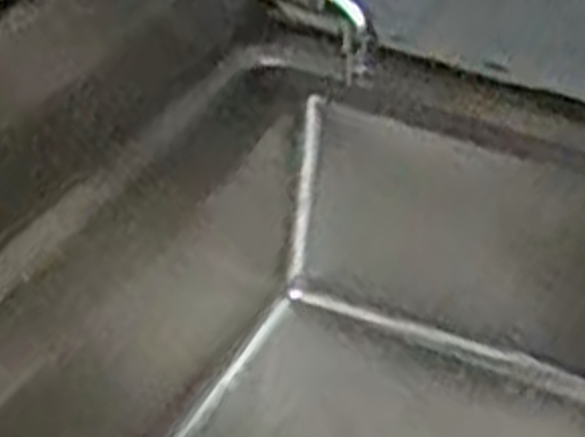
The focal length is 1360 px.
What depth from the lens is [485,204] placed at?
113.3cm

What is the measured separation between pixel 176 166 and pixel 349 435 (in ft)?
0.87

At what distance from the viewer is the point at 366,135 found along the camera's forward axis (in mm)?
1129

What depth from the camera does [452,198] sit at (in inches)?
44.44

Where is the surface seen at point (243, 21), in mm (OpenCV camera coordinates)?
(-39, -155, 1085)

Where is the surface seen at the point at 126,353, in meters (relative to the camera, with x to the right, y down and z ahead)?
(-0.144, 0.117, 1.175)

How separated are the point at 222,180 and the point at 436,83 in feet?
0.64

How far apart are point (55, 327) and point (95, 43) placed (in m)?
0.28

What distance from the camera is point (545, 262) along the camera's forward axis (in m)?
1.15

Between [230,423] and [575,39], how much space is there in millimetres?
417

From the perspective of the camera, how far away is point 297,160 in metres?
1.09

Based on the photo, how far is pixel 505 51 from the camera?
1151 mm

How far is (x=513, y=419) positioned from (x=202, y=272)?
28.9 centimetres

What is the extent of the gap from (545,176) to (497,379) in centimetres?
17.3

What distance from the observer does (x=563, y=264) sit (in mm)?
1179

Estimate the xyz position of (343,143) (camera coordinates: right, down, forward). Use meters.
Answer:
(0.043, -0.062, 1.135)

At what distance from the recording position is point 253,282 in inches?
45.19

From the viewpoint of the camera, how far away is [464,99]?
1.12m
